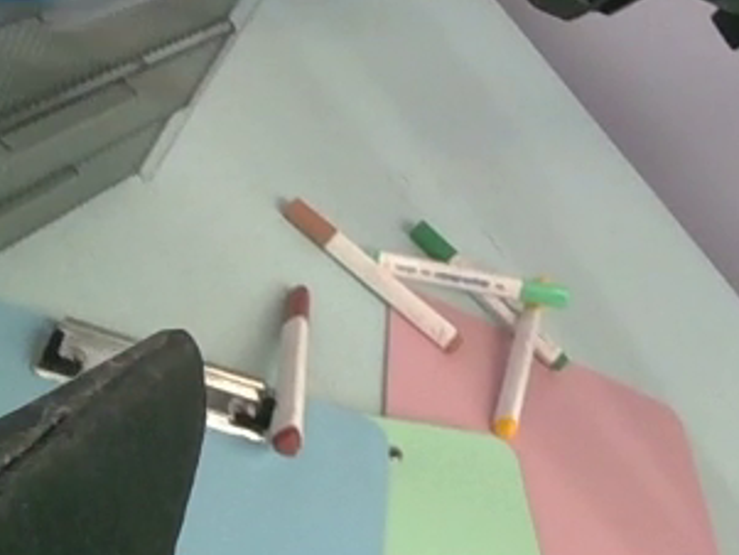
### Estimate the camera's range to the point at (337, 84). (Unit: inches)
28.1

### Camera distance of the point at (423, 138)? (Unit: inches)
28.5

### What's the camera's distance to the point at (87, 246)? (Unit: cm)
50.7

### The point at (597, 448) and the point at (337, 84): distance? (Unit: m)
0.296

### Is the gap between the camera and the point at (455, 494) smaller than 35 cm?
No.

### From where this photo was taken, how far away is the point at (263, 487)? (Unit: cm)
45.6

